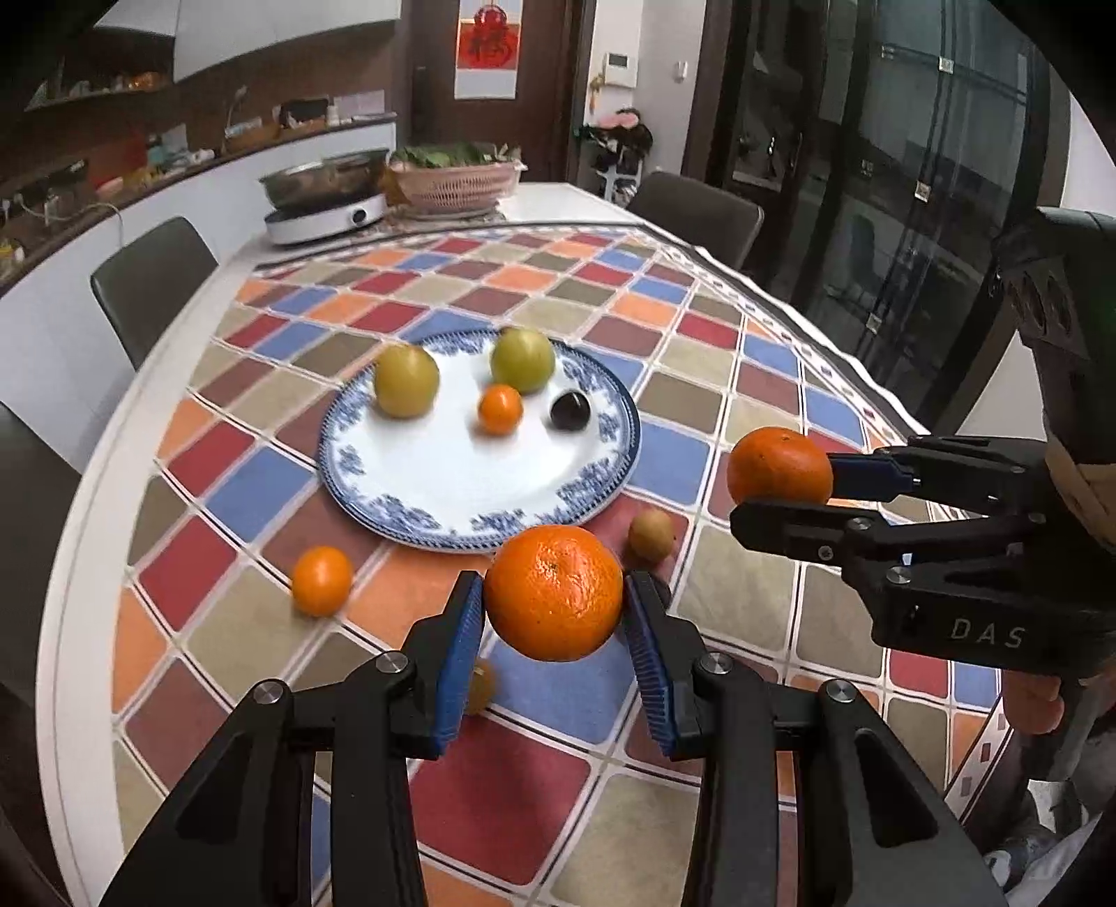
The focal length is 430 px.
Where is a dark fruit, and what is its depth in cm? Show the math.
Pixel: (570, 410)
Edge pixels: (570, 390), (570, 432)
Size in pixels = 432 − 390 = 42 px
True size ≈ 2.9 cm
Distance from the camera = focal length × true size ÷ size in pixels = 430 × 2.9 ÷ 42 = 29.7 cm
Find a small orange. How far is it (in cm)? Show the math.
Pixel: (501, 410)
Edge pixels: (500, 384), (500, 437)
Size in pixels = 437 − 384 = 53 px
True size ≈ 3.5 cm
Distance from the camera = focal length × true size ÷ size in pixels = 430 × 3.5 ÷ 53 = 28.4 cm
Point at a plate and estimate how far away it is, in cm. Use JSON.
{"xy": [391, 482], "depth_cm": 24.6}
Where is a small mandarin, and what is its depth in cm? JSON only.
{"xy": [321, 581], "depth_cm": 17.9}
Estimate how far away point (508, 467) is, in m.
0.267
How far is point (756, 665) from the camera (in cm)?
18.9
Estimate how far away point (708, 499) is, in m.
0.264
